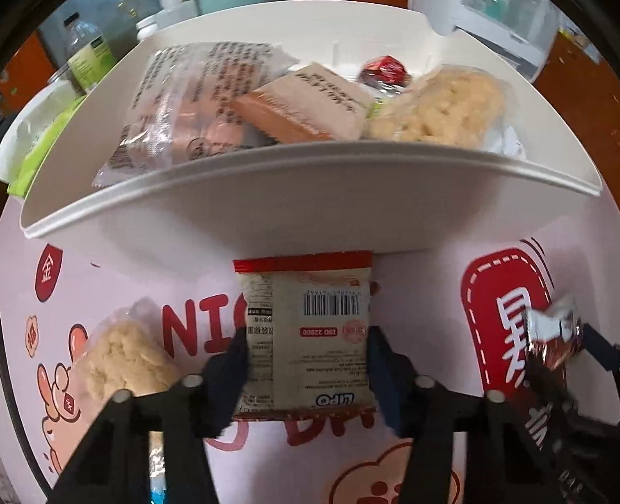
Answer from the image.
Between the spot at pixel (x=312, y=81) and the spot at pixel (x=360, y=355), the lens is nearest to the spot at pixel (x=360, y=355).
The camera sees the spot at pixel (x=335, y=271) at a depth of 12.1 cm.
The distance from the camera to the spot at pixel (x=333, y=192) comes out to 7.3 cm.
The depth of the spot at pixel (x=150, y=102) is 9.3 cm.
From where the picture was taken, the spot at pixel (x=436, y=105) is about 10.3 cm away.
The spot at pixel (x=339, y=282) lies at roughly 11.9 cm from the camera.
